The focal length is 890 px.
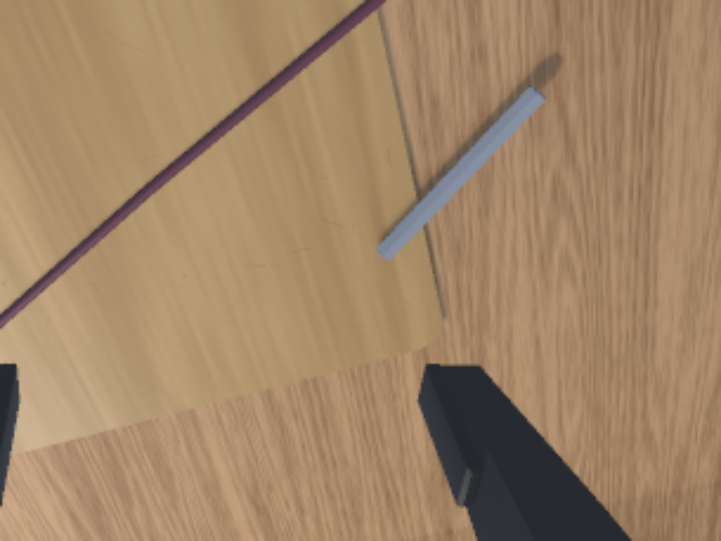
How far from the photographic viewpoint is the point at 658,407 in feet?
1.141

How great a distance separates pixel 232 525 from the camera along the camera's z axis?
347 millimetres

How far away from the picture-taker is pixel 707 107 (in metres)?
0.275

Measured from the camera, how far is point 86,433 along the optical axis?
0.991 ft

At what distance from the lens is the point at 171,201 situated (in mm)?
254

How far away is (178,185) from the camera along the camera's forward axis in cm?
25.2

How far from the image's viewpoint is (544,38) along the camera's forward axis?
251 mm
